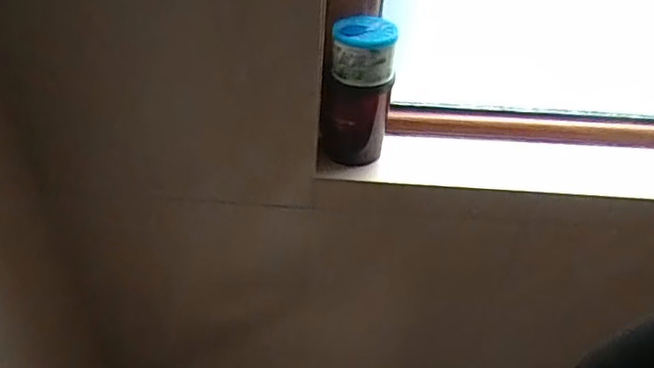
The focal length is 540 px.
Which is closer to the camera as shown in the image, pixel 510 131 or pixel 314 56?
pixel 314 56

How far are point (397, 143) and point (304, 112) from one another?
0.144 meters

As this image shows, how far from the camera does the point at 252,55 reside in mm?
605

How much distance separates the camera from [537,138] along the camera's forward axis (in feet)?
2.354

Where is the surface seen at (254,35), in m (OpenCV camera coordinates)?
(-0.078, -0.157, 0.590)

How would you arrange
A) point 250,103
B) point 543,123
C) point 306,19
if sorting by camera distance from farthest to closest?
point 543,123 → point 250,103 → point 306,19

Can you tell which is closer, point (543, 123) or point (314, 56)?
point (314, 56)

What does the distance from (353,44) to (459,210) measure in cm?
24.0

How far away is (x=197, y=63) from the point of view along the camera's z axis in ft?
2.007

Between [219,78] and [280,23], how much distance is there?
0.098 metres

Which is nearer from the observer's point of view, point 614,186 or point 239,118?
point 239,118

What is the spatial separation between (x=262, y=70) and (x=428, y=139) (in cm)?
24.0

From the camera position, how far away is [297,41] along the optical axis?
23.04 inches

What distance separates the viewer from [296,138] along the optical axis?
65.0 centimetres

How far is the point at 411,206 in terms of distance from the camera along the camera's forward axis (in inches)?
26.17

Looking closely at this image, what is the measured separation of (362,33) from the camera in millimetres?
590

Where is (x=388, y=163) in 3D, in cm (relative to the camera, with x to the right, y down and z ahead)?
(7.3, -2.3, 65.9)

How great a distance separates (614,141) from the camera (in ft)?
2.374

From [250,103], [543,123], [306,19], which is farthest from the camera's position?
[543,123]

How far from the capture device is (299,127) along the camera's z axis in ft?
2.110

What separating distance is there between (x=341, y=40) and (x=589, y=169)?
0.387 meters

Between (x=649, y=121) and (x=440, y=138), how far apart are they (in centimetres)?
27.8

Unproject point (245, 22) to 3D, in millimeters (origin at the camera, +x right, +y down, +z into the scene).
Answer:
(-86, -167, 580)
